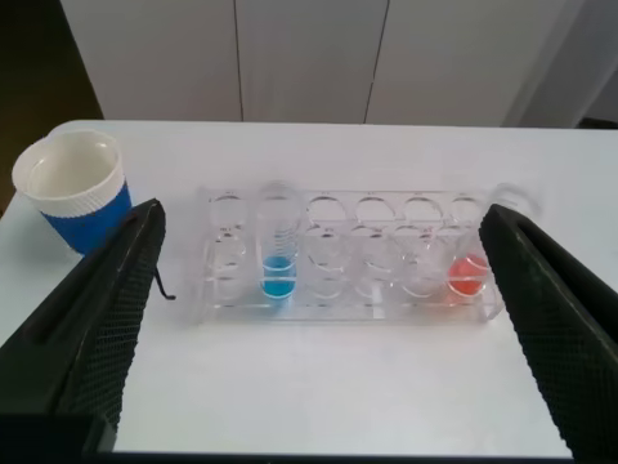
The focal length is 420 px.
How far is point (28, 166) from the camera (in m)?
0.308
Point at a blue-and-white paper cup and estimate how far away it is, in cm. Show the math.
Pixel: (68, 174)
Endpoints: (44, 214), (118, 144)
Apparent size = sqrt((118 - 44)^2 + (214 - 144)^2) = 102 px
True size ≈ 7.5 cm
Depth = focal length * true size / apparent size = 420 * 7.5 / 102 = 30.9 cm
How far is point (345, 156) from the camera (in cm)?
44.7
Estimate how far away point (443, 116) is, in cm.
113.3
